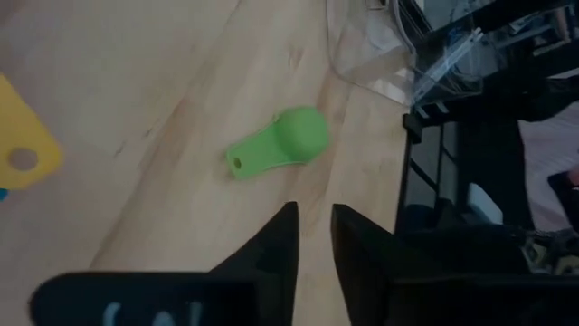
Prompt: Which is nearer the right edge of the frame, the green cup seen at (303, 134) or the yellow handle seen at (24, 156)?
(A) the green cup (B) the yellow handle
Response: (A)

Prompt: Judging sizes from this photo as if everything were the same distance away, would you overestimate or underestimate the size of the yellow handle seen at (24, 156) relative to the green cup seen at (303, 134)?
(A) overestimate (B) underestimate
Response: (A)

